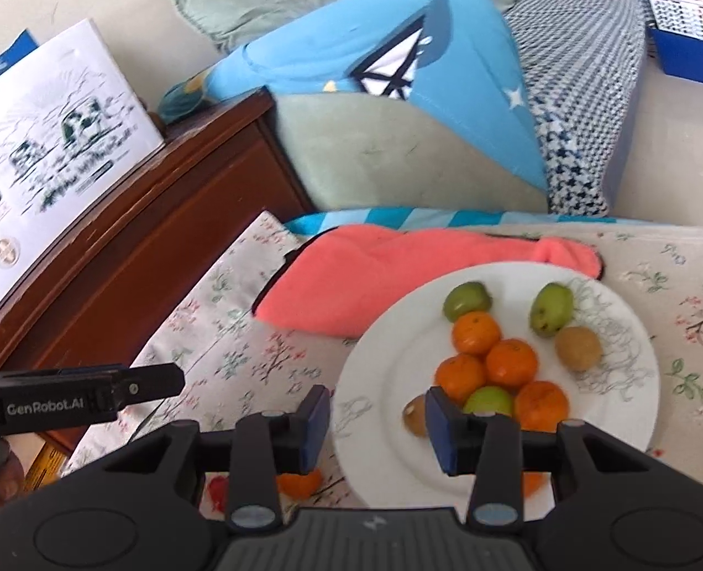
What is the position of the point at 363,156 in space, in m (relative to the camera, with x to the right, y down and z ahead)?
(0.013, -0.149, 0.458)

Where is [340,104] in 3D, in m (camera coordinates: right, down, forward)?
(-0.014, -0.197, 0.418)

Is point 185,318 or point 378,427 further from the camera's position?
point 185,318

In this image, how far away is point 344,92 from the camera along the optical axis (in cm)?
40.2

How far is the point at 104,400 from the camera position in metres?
0.154

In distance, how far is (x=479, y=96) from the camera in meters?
0.320

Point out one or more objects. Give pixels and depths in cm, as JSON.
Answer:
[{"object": "white plate", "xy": [374, 364], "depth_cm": 28.7}, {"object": "blue cushion", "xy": [379, 54], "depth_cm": 34.0}]

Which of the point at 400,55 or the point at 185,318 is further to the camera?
the point at 185,318

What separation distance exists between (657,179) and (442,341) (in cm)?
88.0

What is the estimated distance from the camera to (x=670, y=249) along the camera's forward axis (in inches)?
9.98

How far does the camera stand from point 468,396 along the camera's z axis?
0.739 feet

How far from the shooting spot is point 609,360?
0.687ft

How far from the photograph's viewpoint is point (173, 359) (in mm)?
408

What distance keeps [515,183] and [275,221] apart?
11.22 inches

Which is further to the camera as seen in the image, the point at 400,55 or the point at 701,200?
the point at 701,200

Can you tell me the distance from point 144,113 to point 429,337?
415mm

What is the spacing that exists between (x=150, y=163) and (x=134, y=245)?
0.315 feet

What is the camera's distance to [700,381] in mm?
176
